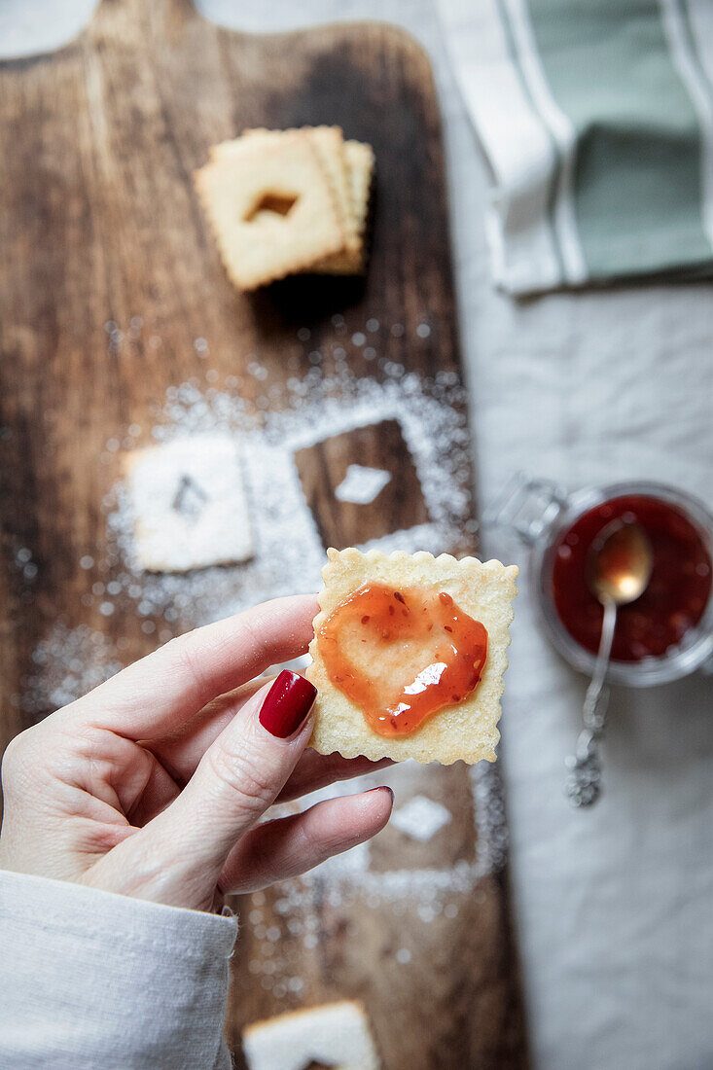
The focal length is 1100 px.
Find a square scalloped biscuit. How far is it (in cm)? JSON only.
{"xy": [453, 720], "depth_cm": 29.3}
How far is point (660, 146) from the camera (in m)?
0.41
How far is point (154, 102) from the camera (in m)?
0.41
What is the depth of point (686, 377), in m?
0.43
